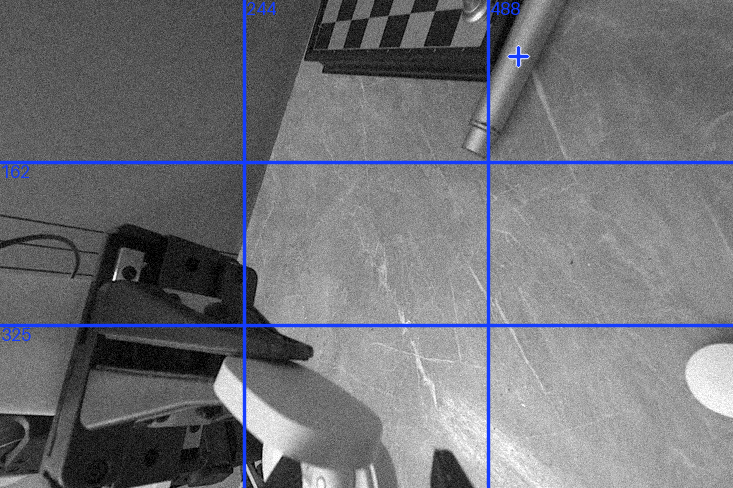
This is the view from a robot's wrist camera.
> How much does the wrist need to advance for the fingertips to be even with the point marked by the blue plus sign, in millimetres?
305
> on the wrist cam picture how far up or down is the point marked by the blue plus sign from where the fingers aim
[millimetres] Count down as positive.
-91
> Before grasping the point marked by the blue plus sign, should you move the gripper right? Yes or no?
yes
